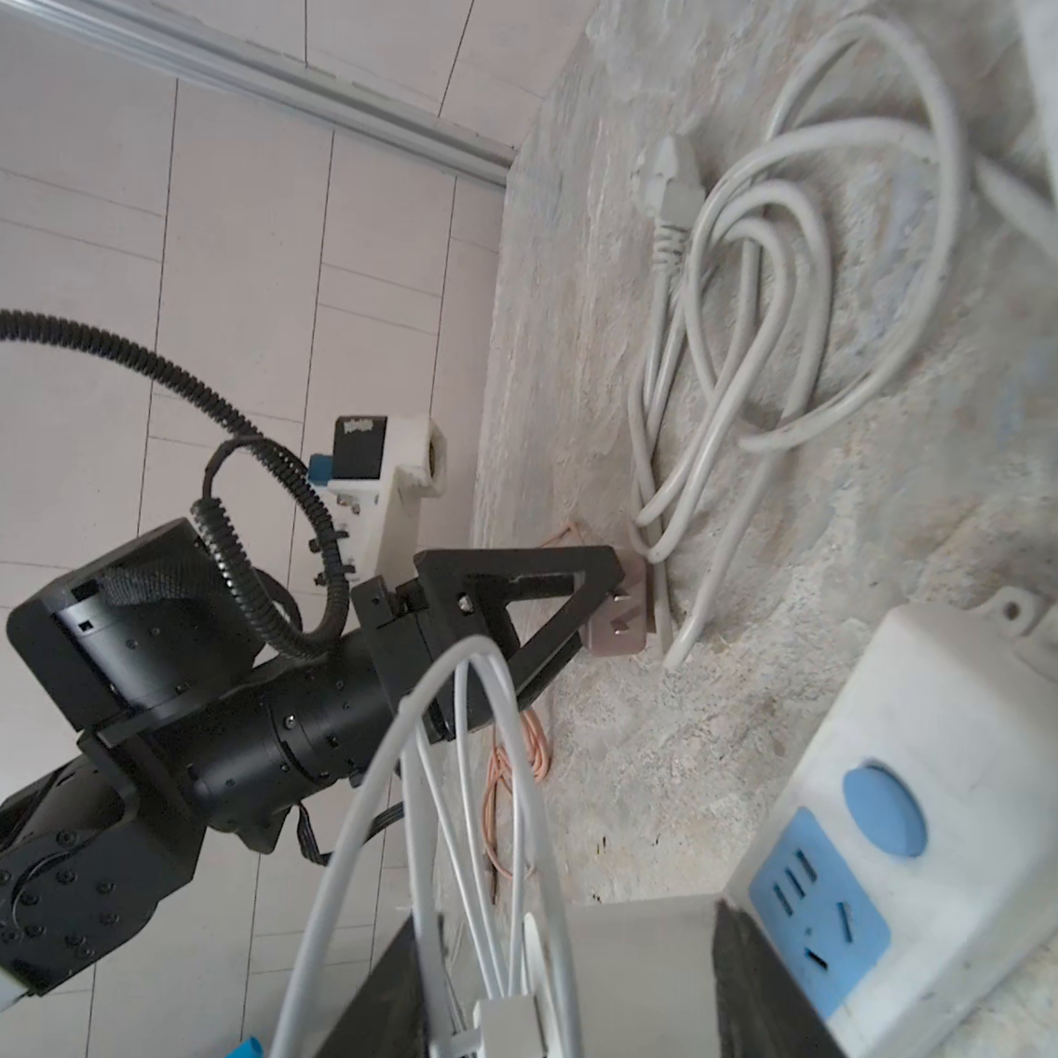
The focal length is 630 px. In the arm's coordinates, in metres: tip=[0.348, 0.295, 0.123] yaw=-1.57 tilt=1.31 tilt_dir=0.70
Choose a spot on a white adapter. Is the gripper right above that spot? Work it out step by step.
White adapter: at (972, 796)
Spot straight below the gripper: (931, 923)
Error right in the picture ≈ 0.015 m
Error up in the picture ≈ 0.021 m
Picture right, in the arm's axes = (cos(yaw), sin(yaw)) = (cos(-1.57), sin(-1.57)) = (0.001, -1.000)
Picture up, in the arm's axes = (-sin(yaw), cos(yaw)) = (1.000, 0.001)
Move = error right * picture right + error up * picture up = 0.015 * (0.001, -1.000) + 0.021 * (1.000, 0.001) = (0.021, -0.015) m
New position = tip + move = (0.348, 0.295) + (0.021, -0.015) = (0.369, 0.280) m
Length of the move = sqrt(0.021^2 + (-0.015)^2) = 0.026 m
Lined up (within 0.02 m)? 0.026 >= 0.02, so no
